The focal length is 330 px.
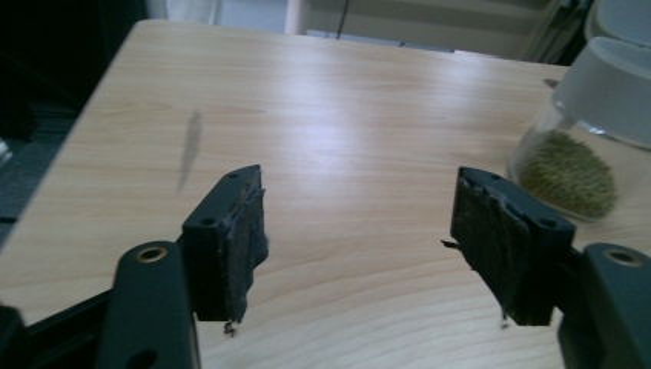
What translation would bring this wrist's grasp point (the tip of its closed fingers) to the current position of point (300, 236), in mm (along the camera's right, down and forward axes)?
(-24, 21, 72)

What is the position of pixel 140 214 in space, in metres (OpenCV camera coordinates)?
(-0.098, 0.016, 0.176)

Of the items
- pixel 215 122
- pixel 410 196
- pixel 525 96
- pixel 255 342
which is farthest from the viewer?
pixel 525 96

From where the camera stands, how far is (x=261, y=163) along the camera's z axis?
225mm

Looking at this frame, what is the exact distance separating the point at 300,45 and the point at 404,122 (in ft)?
0.57

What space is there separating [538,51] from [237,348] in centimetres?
183.1

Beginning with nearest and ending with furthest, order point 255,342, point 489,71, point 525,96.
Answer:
1. point 255,342
2. point 525,96
3. point 489,71

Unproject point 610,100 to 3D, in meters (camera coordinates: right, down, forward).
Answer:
(0.181, -0.053, 0.210)

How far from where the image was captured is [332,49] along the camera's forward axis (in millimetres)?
404

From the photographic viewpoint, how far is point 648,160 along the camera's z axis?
211 millimetres

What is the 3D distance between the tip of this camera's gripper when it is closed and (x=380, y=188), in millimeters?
119

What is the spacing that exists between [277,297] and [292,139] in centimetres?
12.9

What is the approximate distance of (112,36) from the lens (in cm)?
102.4

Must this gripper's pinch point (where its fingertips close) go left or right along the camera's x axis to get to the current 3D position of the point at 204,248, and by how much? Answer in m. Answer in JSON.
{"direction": "left", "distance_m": 0.036}

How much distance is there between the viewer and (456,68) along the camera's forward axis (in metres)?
0.44

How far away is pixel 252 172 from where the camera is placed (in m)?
0.10

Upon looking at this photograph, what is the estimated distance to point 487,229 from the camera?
0.293ft

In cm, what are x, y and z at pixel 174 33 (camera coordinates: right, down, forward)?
(-16.1, -16.1, 35.2)

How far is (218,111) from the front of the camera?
0.26 meters

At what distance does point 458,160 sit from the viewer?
0.27m

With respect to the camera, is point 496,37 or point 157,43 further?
point 496,37

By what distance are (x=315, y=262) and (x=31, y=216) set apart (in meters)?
0.14

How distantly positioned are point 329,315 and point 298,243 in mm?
43

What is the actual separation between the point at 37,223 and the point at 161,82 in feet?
0.51

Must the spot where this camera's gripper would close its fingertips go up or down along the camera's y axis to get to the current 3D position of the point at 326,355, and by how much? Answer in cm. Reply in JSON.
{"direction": "down", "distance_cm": 6.5}

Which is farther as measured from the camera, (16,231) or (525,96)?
(525,96)

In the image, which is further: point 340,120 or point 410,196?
point 340,120
